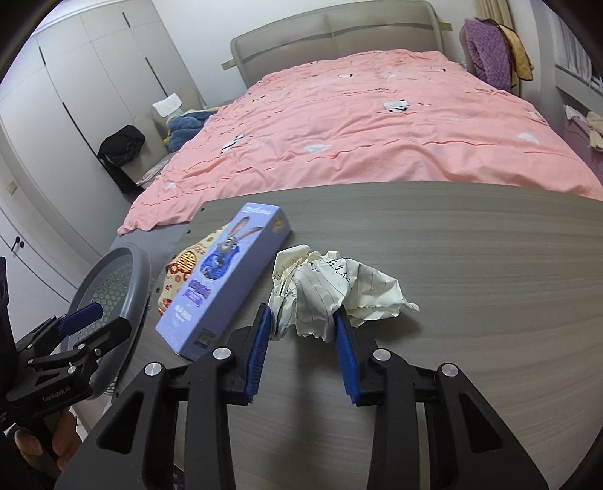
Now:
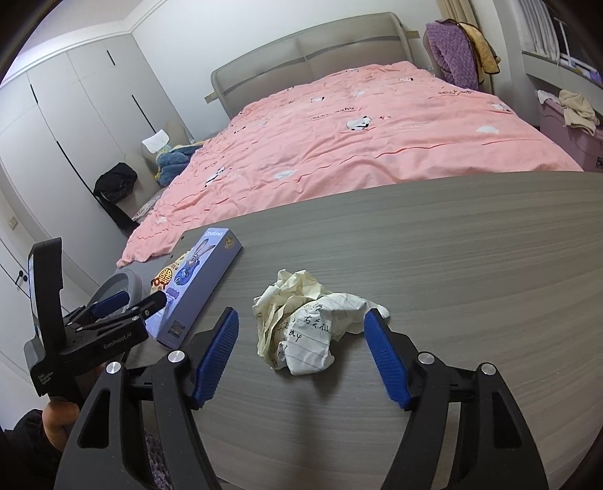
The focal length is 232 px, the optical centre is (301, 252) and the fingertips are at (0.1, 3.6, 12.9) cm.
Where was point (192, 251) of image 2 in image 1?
[224, 232]
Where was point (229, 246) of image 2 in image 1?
[277, 230]
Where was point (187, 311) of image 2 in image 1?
[221, 315]
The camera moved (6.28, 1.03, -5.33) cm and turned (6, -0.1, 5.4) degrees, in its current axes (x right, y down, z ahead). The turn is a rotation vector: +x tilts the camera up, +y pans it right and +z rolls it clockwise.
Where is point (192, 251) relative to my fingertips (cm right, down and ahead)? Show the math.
Same point in image 1: (224, 232)
Lens distortion: too large to triangulate
Estimated depth ≈ 26.1 cm
Right of the camera ≈ -13.4 cm
Down from the camera ≈ -0.1 cm
Offset = (right, down, depth) - fingertips = (-13.4, -0.1, 26.1) - (0.1, 3.6, 12.9) = (-13.5, -3.7, 13.2) cm
Between the fingers? no
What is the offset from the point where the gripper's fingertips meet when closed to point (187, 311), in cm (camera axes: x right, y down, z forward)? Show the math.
Same point in image 1: (221, 315)
Lens distortion: too large to triangulate
Estimated depth ≈ 21.8 cm
Right of the camera ≈ -12.1 cm
Down from the camera ≈ 6.3 cm
Offset = (right, down, depth) - fingertips = (-12.1, 6.3, 21.8) - (0.1, 3.6, 12.9) = (-12.2, 2.7, 8.9) cm
Between the fingers? no
